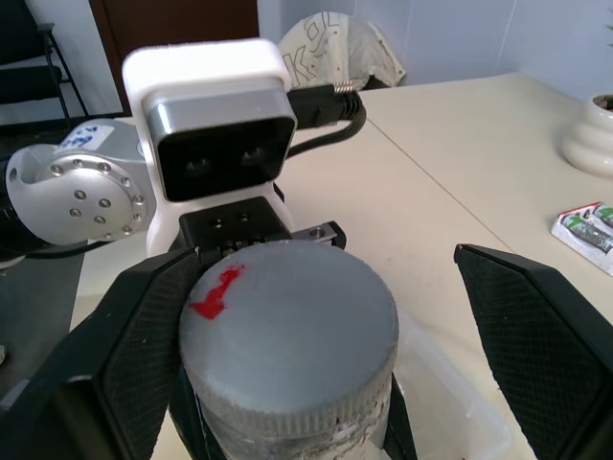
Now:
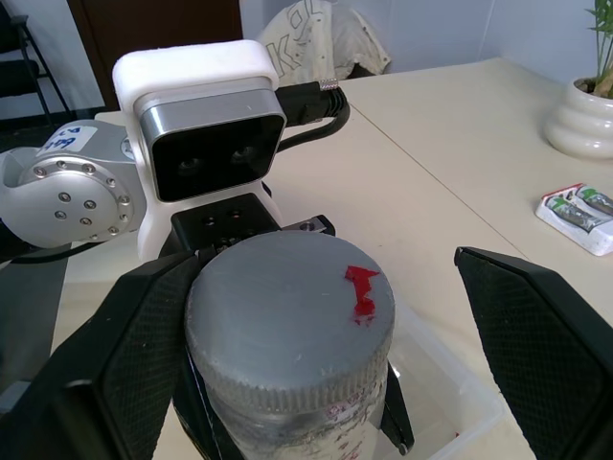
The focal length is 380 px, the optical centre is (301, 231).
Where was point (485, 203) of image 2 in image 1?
[498, 219]
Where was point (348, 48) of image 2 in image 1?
[363, 60]
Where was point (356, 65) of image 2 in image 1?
[371, 77]
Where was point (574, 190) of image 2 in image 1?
[591, 208]
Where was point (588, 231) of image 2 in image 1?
[606, 252]
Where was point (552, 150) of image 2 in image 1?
[569, 167]
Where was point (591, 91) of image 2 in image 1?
[610, 108]
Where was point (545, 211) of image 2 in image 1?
[561, 229]
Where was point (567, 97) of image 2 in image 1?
[586, 114]
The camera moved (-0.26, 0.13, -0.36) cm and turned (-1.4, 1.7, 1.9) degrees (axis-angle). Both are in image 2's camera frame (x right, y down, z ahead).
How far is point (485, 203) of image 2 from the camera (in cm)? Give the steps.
Match in image 1: (498, 219)
Lens distortion: small
Corrected for the turn = (498, 219) rotated by (1.4, -1.7, -1.9) degrees = (483, 204)
Shift in x = 483 - 485 = -2 px, too small to triangulate
Depth by eye ~ 41.2 cm
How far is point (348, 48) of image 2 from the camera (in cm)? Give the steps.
Match in image 1: (363, 60)
Lens distortion: small
Corrected for the turn = (363, 60) rotated by (1.4, -1.7, -1.9) degrees = (346, 48)
Shift in x = 346 - 348 = -2 px, too small to triangulate
Depth by eye ~ 114.2 cm
